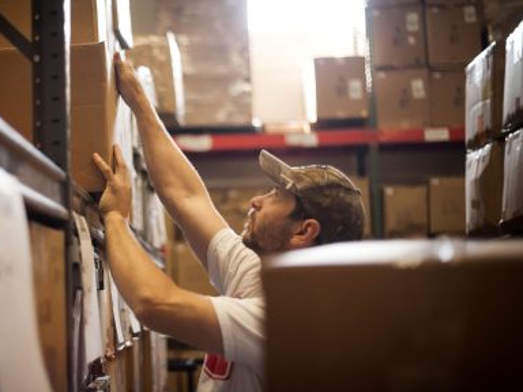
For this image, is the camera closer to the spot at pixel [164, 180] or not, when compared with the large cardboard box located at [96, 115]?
no
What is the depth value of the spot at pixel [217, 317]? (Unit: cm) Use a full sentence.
Relative to the camera, the spot at pixel [217, 317] sits at a depth of 256.3 centimetres.
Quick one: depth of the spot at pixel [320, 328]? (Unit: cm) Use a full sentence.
The range from the camera to the spot at pixel [320, 328] is 191.2 centimetres.
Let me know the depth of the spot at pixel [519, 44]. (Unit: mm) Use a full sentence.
Measured from the camera, the spot at pixel [519, 44] is 2866 millimetres away.
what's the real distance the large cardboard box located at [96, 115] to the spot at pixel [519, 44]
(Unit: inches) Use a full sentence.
The segment joining the large cardboard box located at [96, 115] and the spot at pixel [519, 44] has a length of 44.5 inches.
